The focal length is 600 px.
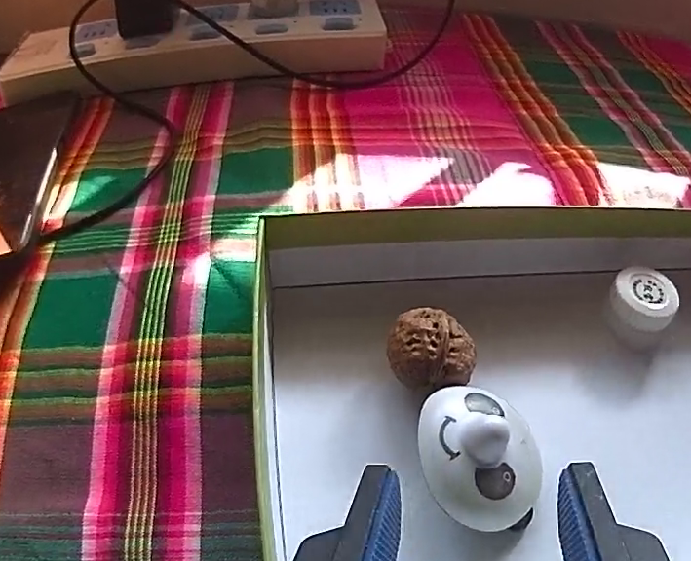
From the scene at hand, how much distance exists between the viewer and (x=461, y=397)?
169 mm

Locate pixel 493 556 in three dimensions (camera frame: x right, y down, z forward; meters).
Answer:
(0.040, 0.079, 0.155)

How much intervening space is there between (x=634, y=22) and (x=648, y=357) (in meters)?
0.395

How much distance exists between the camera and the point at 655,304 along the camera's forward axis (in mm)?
198

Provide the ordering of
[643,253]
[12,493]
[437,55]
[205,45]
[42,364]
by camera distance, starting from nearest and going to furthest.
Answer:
[12,493] < [42,364] < [643,253] < [205,45] < [437,55]

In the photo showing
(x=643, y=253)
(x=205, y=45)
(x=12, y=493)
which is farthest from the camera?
(x=205, y=45)

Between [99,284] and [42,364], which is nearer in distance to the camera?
[42,364]

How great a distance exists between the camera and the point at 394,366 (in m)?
0.185

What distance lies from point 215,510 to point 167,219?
0.451 feet

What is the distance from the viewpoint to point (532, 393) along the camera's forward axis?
0.194 meters

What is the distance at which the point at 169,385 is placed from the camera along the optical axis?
0.198 m

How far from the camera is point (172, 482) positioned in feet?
0.577

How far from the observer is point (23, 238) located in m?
0.233

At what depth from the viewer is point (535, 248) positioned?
0.222 metres

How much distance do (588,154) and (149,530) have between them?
27.6cm

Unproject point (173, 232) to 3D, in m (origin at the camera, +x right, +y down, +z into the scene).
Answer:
(-0.075, -0.021, 0.254)

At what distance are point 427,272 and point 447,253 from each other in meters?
0.011

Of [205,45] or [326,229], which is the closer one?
[326,229]

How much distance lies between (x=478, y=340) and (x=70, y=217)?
19.3 centimetres

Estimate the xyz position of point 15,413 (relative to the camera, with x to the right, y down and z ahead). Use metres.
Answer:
(-0.122, 0.044, 0.191)

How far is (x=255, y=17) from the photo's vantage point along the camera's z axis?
1.206ft

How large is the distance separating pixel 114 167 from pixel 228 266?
106 mm

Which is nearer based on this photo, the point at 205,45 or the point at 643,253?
the point at 643,253
